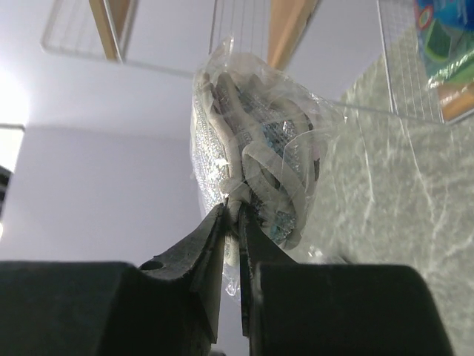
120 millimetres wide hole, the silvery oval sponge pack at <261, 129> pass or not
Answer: Yes
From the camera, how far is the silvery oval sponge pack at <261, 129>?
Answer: Roughly 5.8 inches
